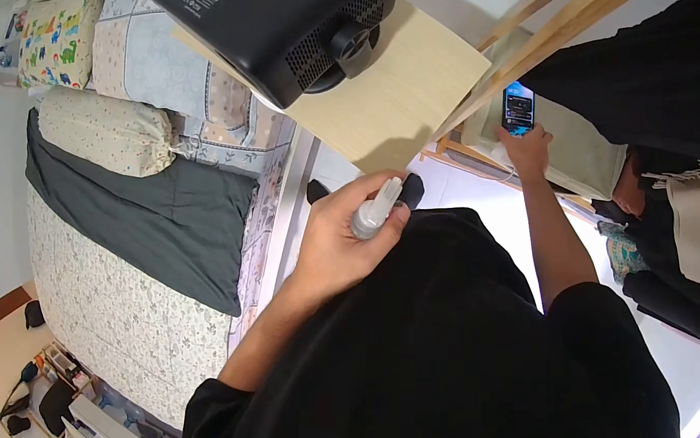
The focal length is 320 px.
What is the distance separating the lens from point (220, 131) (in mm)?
824

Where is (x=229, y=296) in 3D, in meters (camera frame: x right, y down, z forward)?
(-0.387, 0.238, 0.931)

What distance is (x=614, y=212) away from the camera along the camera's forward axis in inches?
25.98

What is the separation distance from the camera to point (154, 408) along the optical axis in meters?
1.148

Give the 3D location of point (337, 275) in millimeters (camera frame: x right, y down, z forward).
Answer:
(-12, 53, 295)

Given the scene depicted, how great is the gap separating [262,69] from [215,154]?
72.6cm

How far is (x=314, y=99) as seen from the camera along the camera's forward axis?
0.345m

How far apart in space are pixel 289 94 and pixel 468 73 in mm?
204

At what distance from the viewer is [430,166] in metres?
1.322

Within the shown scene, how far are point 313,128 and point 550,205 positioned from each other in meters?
0.371

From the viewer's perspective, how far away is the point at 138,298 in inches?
39.76

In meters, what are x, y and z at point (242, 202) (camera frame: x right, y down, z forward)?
(-0.296, -0.048, 0.836)

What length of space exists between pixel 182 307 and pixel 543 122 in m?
1.266

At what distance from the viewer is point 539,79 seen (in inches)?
13.69

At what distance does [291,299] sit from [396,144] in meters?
0.203

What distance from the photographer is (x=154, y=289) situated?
0.977 m

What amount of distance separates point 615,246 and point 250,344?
1040 millimetres

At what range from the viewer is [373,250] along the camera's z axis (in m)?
0.295
